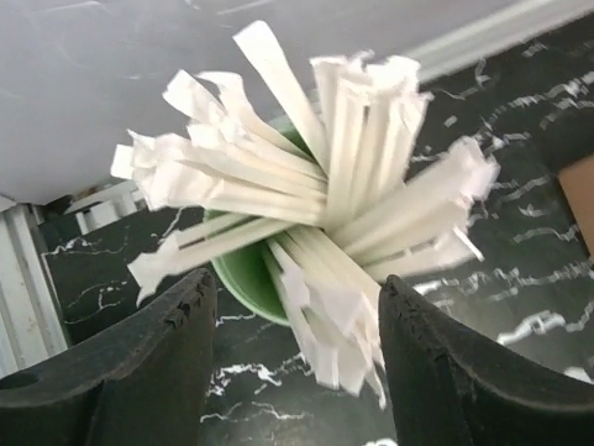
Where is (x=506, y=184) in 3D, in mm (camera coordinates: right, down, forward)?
(161, -29, 406)

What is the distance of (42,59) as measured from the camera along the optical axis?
0.875ft

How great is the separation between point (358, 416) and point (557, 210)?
21.8 centimetres

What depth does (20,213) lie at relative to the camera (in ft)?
1.512

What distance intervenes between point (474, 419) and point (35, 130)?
1.116ft

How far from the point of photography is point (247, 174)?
234mm

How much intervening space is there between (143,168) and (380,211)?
4.45 inches

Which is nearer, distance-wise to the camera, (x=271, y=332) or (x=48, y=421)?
(x=48, y=421)

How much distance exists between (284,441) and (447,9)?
351 millimetres

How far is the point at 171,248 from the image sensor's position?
23.1 cm

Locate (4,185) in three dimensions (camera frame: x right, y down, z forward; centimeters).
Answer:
(-22.0, -2.8, 40.2)

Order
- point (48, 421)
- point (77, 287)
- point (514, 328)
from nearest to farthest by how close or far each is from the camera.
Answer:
point (48, 421)
point (514, 328)
point (77, 287)

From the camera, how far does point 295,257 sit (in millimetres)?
270

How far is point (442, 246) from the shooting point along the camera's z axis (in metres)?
0.207

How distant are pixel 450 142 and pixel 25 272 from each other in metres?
0.369

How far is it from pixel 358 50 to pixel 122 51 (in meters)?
0.189

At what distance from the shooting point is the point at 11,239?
0.460 metres

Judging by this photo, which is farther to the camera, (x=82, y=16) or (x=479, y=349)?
(x=82, y=16)

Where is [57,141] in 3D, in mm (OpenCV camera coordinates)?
(-164, -56, 365)

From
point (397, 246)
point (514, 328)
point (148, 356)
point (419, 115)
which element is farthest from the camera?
point (514, 328)

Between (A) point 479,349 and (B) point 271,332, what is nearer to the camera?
(A) point 479,349

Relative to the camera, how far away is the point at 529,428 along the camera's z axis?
0.162 ft

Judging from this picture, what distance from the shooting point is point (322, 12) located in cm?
33.3
